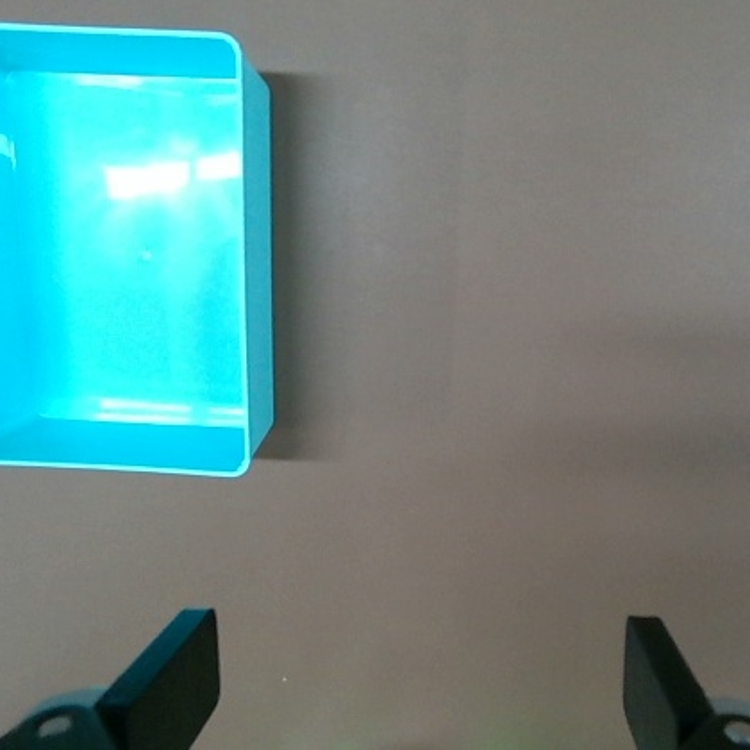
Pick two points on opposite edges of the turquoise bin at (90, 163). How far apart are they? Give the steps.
Real size ≈ 32.0 cm
Opposite edges: (81, 27), (85, 467)
Apparent size = √((85 - 81)² + (467 - 27)²) = 440 px
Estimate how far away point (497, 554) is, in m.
0.657
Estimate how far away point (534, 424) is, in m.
0.629
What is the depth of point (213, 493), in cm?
64.7
